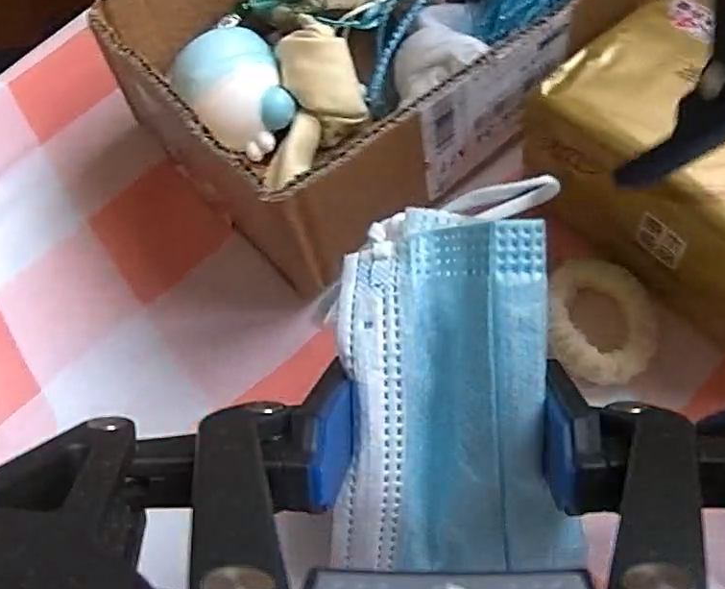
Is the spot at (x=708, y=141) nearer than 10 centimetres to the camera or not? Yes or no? no
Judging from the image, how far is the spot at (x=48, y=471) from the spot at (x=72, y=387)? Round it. ~20 centimetres
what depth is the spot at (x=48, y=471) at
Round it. ~9 centimetres
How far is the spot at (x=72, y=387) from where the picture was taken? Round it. ~27 centimetres
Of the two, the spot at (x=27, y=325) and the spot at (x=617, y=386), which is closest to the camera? the spot at (x=617, y=386)
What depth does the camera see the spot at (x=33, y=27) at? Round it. ~89 centimetres
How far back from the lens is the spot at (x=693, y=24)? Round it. ~23 centimetres
